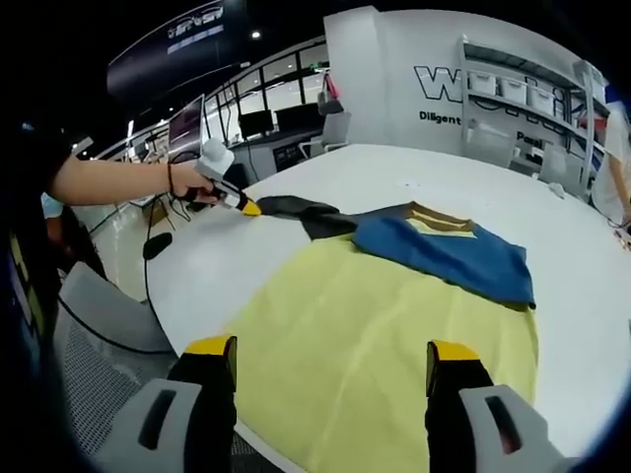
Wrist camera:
Question: how much further back is the spot at (398, 139) compared to the shirt at (375, 345)
[inches] A rough figure will do. Digits only.
Answer: 83

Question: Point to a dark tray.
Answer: no dark tray in this image

Question: What's the depth to the garment at (434, 251)? [inches] A rough figure will do. Digits only.
Answer: 11

